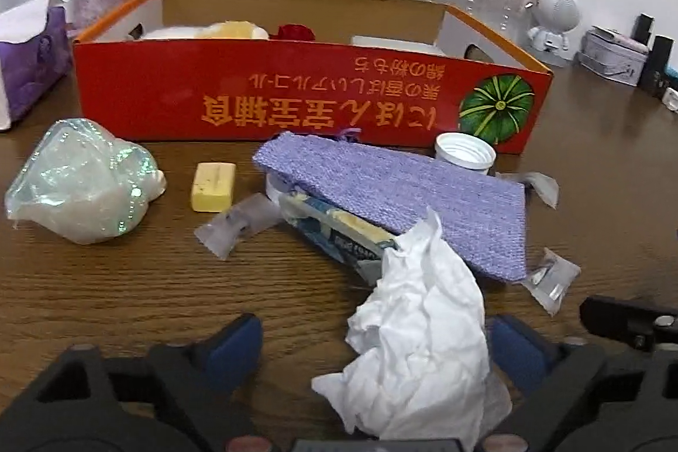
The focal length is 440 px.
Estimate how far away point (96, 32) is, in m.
0.234
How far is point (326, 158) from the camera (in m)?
0.228
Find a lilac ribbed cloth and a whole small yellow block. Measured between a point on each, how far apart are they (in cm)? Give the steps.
Lilac ribbed cloth: pixel (388, 187), depth ≈ 22.6 cm
Whole small yellow block: pixel (213, 185), depth ≈ 21.5 cm
Gap in the image plane ≈ 9.1 cm
Depth gap = 22.6 − 21.5 = 1.1 cm
Straight-line distance = √(gap in the image plane² + depth gap²) = √(9.1² + 1.1²) = 9.2 cm
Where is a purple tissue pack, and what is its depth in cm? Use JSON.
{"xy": [28, 66], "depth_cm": 25.2}
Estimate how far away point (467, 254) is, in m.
0.192
